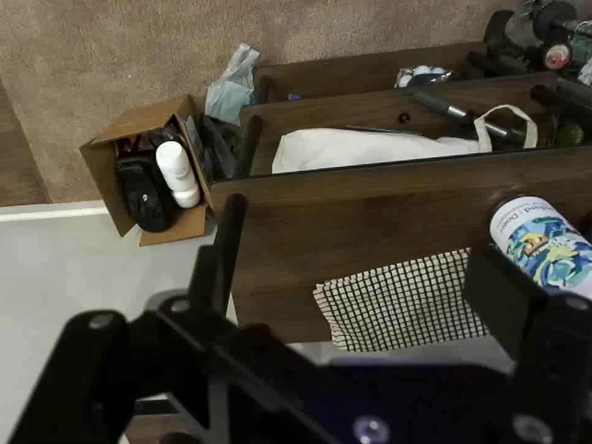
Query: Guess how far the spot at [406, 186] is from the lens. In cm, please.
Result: 57.1 centimeters
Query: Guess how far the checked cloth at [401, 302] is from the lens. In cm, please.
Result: 65.1 centimeters
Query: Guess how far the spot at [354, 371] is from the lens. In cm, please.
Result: 9.6 centimeters
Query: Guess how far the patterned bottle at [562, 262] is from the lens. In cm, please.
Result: 46.7 centimeters
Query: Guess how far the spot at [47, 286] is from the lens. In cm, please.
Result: 99.1 centimeters
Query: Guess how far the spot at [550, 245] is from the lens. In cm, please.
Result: 49.1 centimeters
